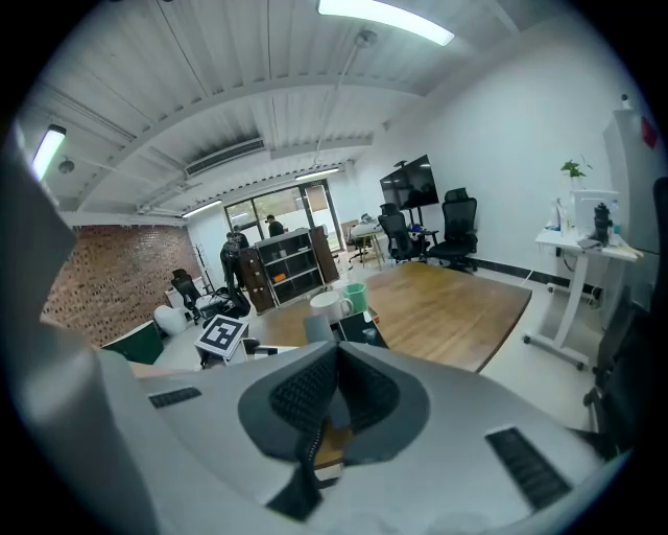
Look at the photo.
The camera depth at the spot at x=260, y=243 is 1.77 m.
For the spot at x=471, y=217 versus the spot at x=334, y=122, closer to the camera is the spot at x=471, y=217.
Between the spot at x=244, y=147 and the spot at x=363, y=241, the one closer to the camera is the spot at x=244, y=147.
Measured from the camera, the farther of the spot at x=370, y=156 and the spot at x=308, y=274 is the spot at x=370, y=156.
